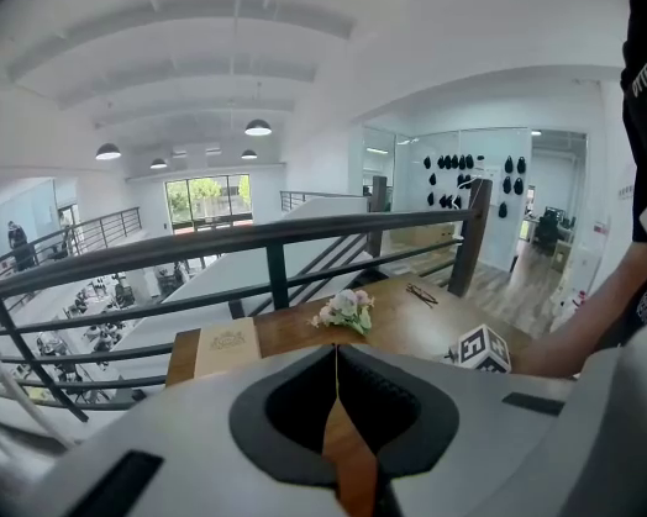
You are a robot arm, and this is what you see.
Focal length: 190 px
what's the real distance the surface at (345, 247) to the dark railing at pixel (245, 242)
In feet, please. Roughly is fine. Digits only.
7
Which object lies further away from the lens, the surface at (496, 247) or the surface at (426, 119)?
surface at (426, 119)
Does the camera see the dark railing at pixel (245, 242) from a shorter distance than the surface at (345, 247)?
yes
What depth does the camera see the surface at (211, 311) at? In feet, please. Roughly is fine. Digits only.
6
